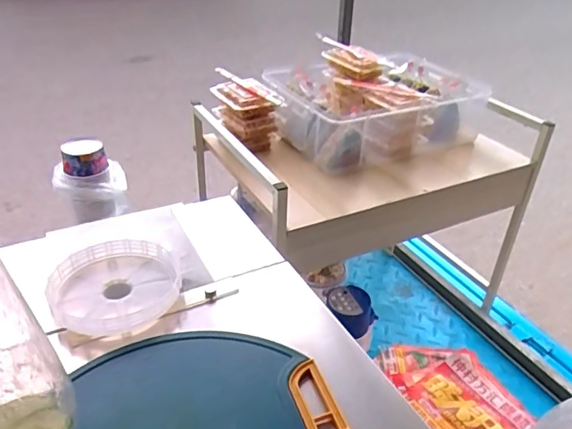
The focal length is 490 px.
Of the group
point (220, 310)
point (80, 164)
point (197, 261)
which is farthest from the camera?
point (80, 164)

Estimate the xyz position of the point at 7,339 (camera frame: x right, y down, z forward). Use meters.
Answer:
(-0.182, 0.082, 0.323)

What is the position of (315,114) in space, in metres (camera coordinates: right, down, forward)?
(0.047, -0.157, 0.774)

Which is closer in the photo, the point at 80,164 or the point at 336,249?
the point at 336,249

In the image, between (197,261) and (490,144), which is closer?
(197,261)

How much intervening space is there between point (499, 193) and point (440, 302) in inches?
12.70

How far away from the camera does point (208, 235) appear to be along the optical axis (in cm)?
68.7

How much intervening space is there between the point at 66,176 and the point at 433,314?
30.98 inches

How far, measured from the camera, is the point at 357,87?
2.871 ft

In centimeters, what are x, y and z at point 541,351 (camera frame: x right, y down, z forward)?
(51.0, 27.5, 98.6)

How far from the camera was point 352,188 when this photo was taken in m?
0.793

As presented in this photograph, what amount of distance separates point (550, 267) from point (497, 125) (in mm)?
1310

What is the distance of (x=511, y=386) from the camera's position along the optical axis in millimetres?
894

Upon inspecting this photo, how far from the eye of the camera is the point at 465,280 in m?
1.049

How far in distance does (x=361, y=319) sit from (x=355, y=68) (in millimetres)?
452

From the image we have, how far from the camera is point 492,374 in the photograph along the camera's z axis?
916mm

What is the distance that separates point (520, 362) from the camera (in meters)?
0.927

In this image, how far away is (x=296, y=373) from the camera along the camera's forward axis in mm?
417

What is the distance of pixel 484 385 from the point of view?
889 mm

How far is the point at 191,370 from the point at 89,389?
0.268ft

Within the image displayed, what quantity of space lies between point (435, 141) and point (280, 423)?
25.73 inches

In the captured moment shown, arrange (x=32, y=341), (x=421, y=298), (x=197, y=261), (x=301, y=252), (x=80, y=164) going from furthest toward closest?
1. (x=421, y=298)
2. (x=80, y=164)
3. (x=301, y=252)
4. (x=197, y=261)
5. (x=32, y=341)

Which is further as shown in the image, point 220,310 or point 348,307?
point 348,307
